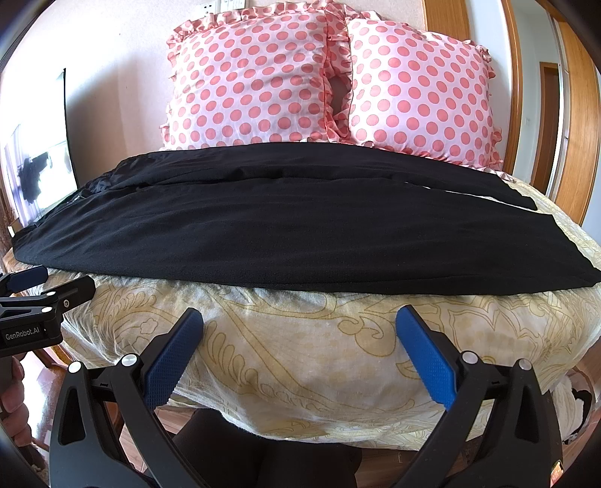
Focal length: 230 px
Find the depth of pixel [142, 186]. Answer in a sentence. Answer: It's 29.9 cm away.
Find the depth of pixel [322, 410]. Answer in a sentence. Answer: It's 8.9 cm away.
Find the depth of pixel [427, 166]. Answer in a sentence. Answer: It's 35.5 cm away.
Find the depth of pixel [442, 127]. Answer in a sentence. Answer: It's 38.4 cm away.
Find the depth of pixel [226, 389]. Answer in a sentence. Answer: It's 9.2 cm away.
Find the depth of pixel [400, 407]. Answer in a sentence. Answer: It's 8.5 cm away.
